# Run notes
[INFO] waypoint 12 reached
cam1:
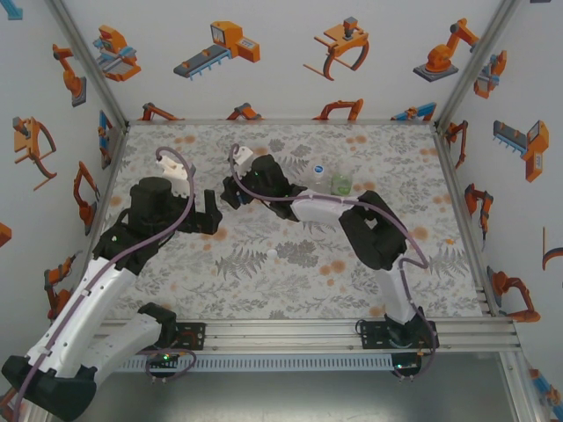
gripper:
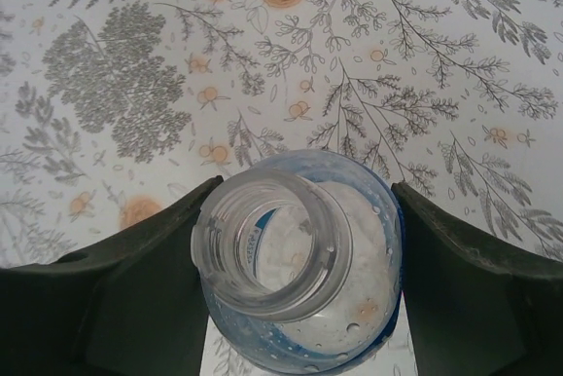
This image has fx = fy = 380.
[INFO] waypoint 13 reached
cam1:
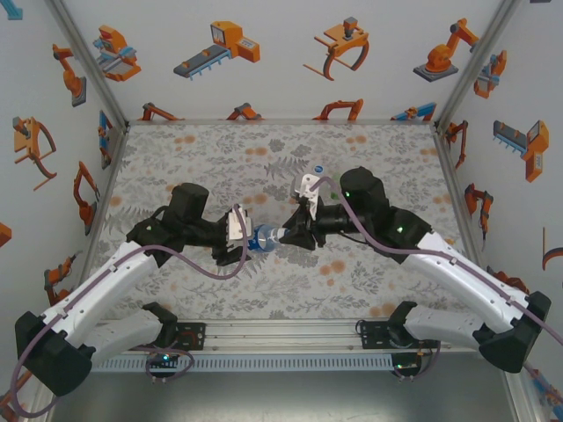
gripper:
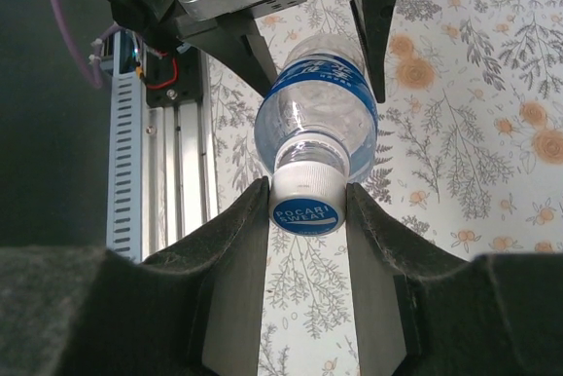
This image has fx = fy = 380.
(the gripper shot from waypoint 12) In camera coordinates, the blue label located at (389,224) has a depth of 11.3 centimetres.
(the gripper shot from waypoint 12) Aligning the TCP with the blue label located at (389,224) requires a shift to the right.
